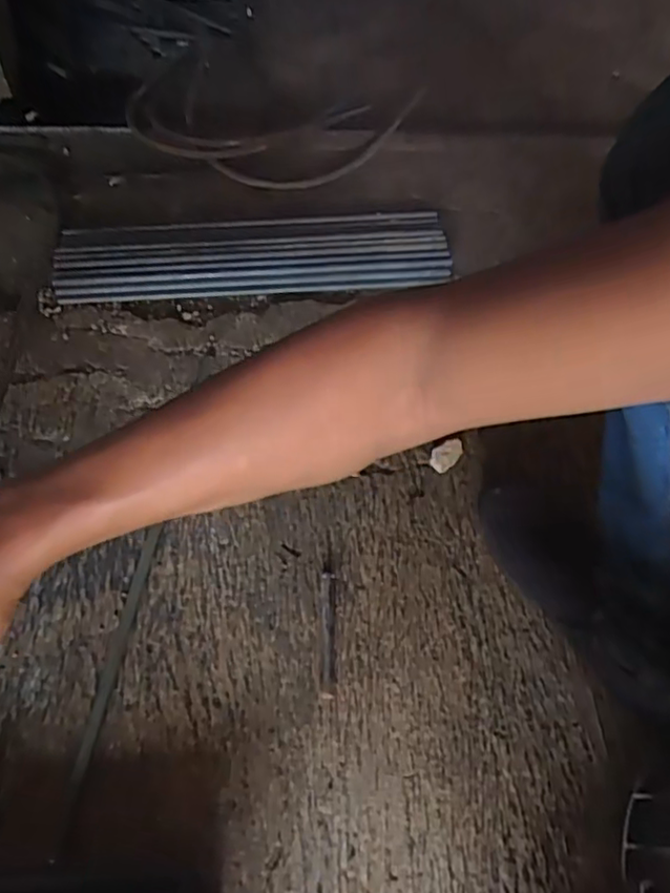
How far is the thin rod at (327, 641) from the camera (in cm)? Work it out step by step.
Endpoints: (328, 568), (327, 698)
Actual size ≈ 12.0 cm
Size in pixels = √((328 - 327)² + (698 - 568)²) = 130 px
Focal length ≈ 650 px
Depth = focal length · actual size / size in pixels = 650 · 12.0 / 130 = 60.0 cm
